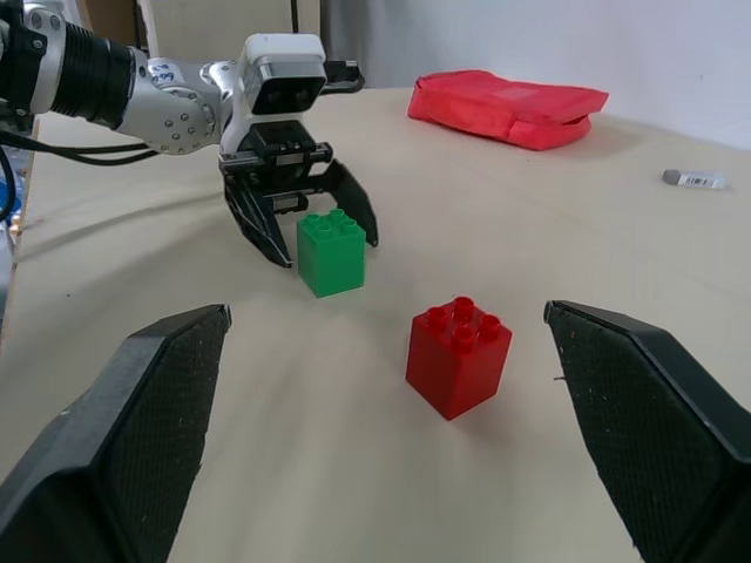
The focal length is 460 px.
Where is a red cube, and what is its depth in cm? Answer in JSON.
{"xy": [460, 345], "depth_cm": 18.7}
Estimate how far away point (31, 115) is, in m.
0.283
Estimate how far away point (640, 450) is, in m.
0.070
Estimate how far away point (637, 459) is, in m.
0.071
